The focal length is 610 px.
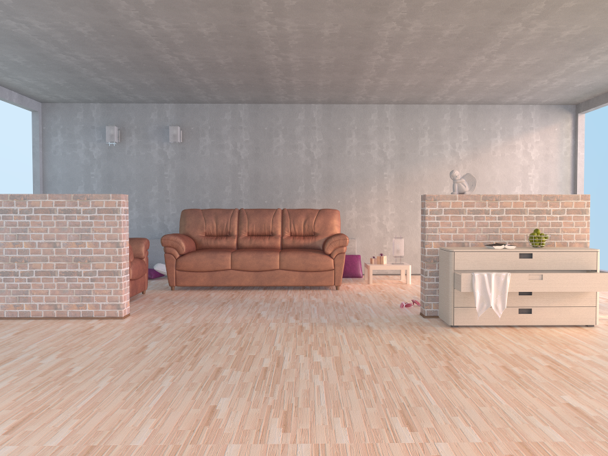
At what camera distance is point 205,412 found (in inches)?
108

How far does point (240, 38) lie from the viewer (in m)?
5.51

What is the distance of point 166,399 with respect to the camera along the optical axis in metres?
2.93

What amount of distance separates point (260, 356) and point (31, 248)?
2523 mm

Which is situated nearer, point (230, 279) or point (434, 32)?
point (434, 32)

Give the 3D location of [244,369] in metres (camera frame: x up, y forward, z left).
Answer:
(-0.81, 3.49, 0.34)

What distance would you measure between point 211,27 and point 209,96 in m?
3.09

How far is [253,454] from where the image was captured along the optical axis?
2.25 meters

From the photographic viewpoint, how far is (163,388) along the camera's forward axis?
3.12 metres

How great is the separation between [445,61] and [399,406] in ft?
14.6

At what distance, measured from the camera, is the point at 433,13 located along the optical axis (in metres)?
4.80

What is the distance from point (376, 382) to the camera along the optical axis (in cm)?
320

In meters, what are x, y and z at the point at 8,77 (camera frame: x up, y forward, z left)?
(1.74, 7.15, 3.41)

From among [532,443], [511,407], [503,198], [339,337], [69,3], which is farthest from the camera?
[503,198]

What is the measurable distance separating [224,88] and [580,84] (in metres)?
4.39

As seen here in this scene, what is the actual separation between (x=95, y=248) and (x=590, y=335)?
156 inches

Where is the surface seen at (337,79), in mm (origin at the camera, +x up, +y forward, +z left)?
(1744, 7159, -396)

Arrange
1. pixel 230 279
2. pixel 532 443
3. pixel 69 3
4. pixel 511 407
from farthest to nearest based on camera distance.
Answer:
1. pixel 230 279
2. pixel 69 3
3. pixel 511 407
4. pixel 532 443

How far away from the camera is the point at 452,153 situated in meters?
8.78

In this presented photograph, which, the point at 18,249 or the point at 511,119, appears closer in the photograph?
the point at 18,249

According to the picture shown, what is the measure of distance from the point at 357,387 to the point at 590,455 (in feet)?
3.90

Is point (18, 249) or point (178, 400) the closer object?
point (178, 400)

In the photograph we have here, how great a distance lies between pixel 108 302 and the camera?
17.0ft
